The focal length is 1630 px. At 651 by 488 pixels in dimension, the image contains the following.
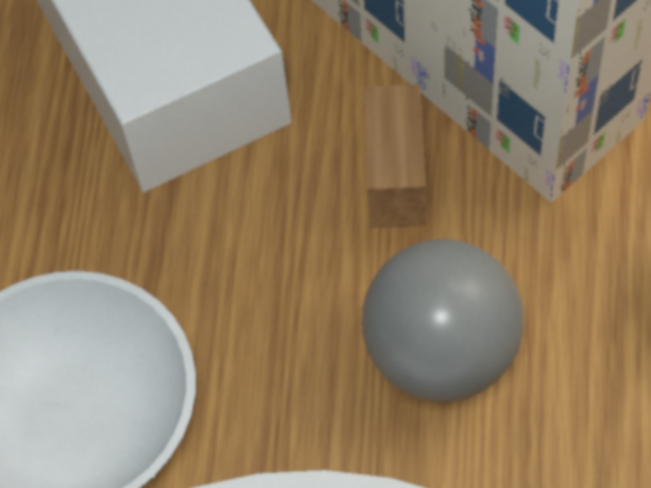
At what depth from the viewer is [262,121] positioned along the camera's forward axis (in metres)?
0.631

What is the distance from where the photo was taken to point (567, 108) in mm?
562

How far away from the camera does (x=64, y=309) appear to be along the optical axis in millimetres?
592

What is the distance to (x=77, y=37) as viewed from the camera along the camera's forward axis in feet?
1.986

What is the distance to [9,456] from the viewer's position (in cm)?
57.7

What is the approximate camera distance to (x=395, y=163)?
59.6cm

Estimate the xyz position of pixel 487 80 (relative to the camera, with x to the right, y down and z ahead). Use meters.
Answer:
(0.059, -0.059, 0.592)

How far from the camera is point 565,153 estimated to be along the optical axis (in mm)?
593

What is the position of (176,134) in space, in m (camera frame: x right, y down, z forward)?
(-0.055, -0.041, 0.609)

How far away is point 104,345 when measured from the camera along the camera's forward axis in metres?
0.594

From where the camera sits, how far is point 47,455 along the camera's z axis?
0.578 metres
